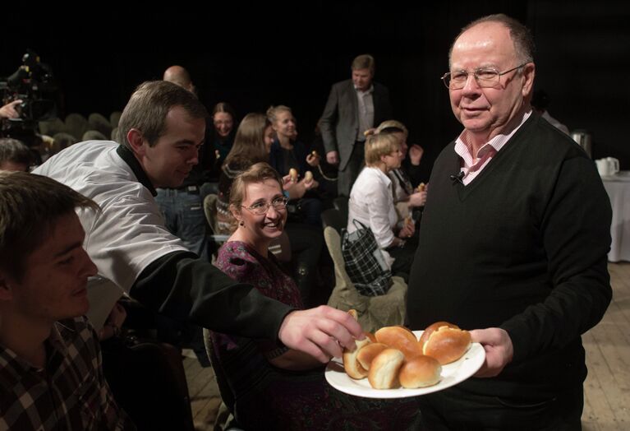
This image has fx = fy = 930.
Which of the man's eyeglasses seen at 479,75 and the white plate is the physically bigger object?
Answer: Looks like the white plate.
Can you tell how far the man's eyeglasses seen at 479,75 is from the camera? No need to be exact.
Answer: Looks like 6 feet.
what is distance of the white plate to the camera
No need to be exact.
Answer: It's 5 feet away.
